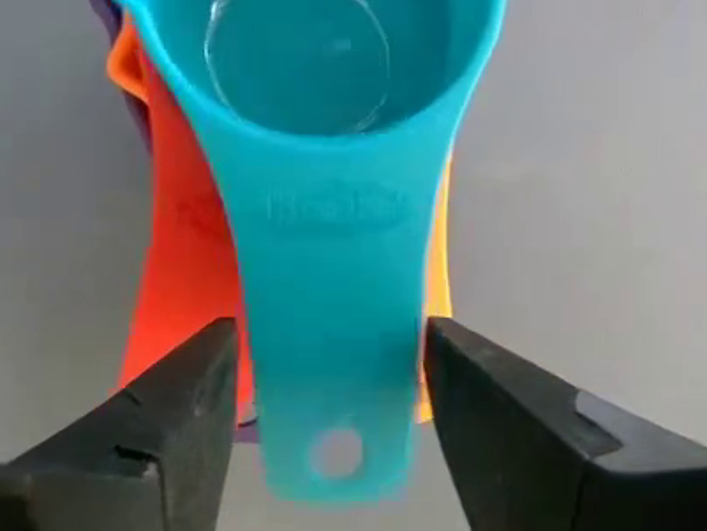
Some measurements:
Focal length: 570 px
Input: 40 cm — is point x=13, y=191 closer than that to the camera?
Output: yes
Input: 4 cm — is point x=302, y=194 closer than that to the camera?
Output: no
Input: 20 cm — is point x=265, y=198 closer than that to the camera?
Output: yes
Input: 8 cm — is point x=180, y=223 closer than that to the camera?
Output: no
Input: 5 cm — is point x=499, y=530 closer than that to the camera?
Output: no
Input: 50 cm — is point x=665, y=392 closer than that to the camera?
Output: yes
